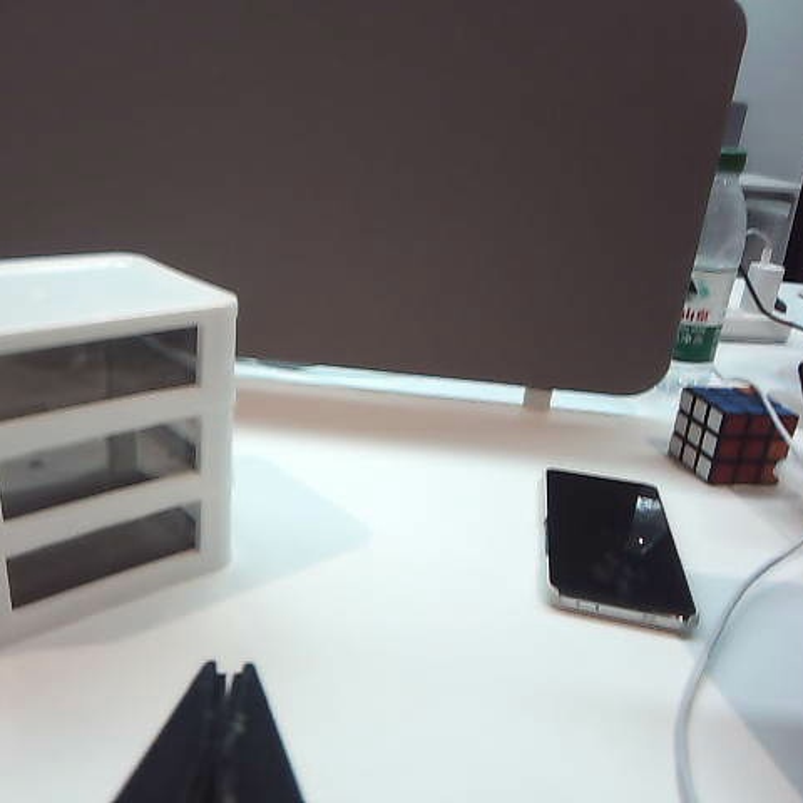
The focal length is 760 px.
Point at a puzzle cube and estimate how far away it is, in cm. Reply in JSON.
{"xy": [731, 430], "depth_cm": 54.0}
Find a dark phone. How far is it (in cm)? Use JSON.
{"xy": [616, 544], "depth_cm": 45.4}
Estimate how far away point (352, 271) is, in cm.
65.0
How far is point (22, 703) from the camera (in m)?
0.332
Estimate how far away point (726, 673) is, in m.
0.364
